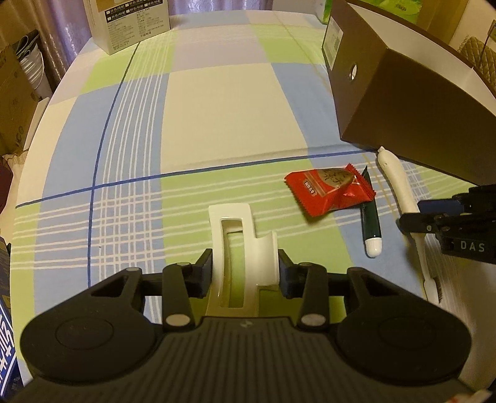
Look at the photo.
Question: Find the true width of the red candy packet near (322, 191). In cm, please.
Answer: 3.6 centimetres

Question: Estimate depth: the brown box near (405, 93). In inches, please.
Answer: 6.2 inches

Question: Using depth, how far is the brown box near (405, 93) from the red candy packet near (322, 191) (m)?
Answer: 0.122 metres

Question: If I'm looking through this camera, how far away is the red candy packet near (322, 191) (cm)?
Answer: 18.0 centimetres

